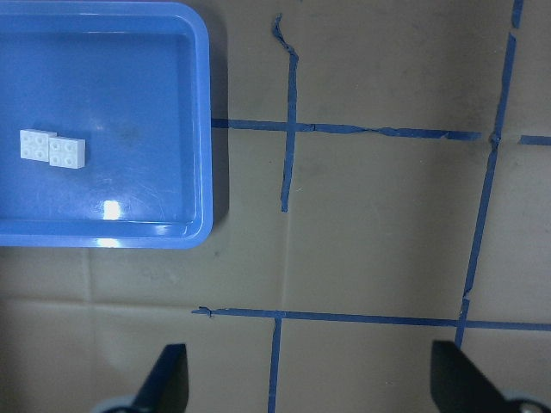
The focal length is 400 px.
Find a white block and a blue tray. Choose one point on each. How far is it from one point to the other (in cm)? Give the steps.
White block: at (65, 150), depth ~ 45.0 cm
Blue tray: at (112, 75), depth ~ 44.9 cm
Difference across the image ~ 9.9 cm
Depth difference = 45.0 - 44.9 = 0.1 cm
Distance = sqrt(difference across the image**2 + depth difference**2) = sqrt(9.9**2 + 0.1**2) = 9.9 cm
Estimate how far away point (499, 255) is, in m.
0.49
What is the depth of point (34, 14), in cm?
40.6
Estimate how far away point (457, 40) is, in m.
0.44
